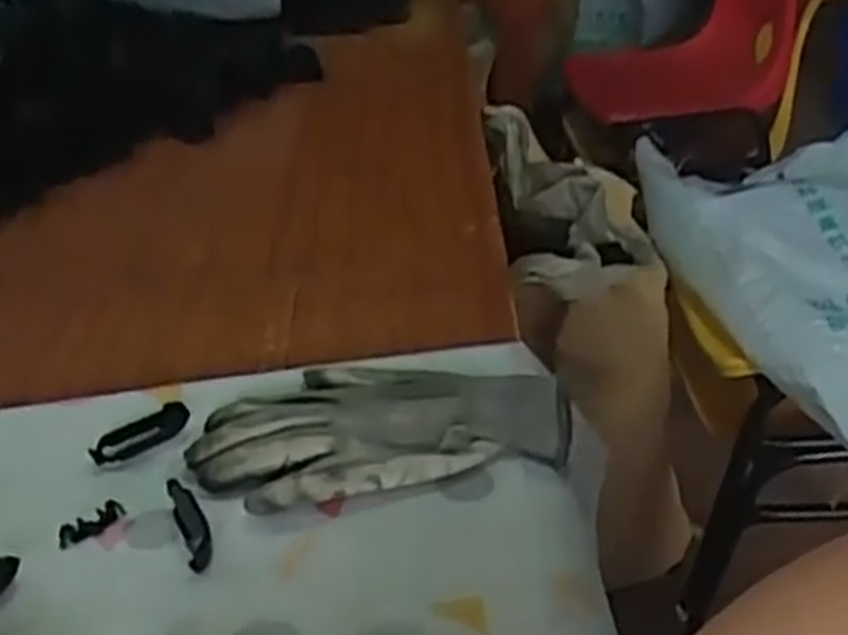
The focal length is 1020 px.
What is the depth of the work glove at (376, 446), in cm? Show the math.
Endpoints: (184, 456), (566, 397)
Physical span ≈ 22.9 cm
Apparent span = sqrt((566 - 184)^2 + (456 - 397)^2) = 387 px
Depth = focal length * physical span / apparent span = 1020 * 22.9 / 387 = 60.4 cm
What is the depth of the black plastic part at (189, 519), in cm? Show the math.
Endpoints: (173, 478), (202, 570)
Physical span ≈ 5.1 cm
Apparent span = sqrt((202 - 173)^2 + (570 - 478)^2) = 96 px
Depth = focal length * physical span / apparent span = 1020 * 5.1 / 96 = 54.2 cm
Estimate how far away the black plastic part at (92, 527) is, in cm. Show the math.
Endpoints: (59, 543), (124, 508)
Physical span ≈ 3.9 cm
Apparent span = sqrt((124 - 59)^2 + (543 - 508)^2) = 74 px
Depth = focal length * physical span / apparent span = 1020 * 3.9 / 74 = 53.8 cm
